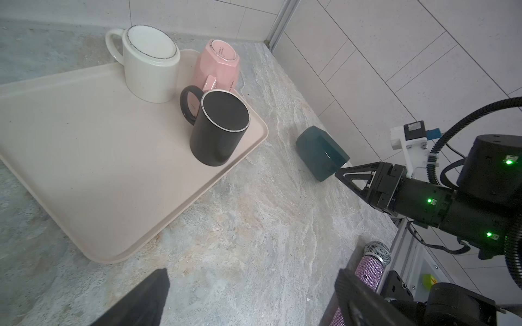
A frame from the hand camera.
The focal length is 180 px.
**Question:** To push the pink mug away from the gripper, which side of it should your hand go on, left or right, as seen from the camera?
Options: left | right
**Answer:** right

**Question:** Would you agree or disagree with calling it a mistake to say the pink mug is right of the gripper from the camera's view?
Options: agree | disagree
**Answer:** agree

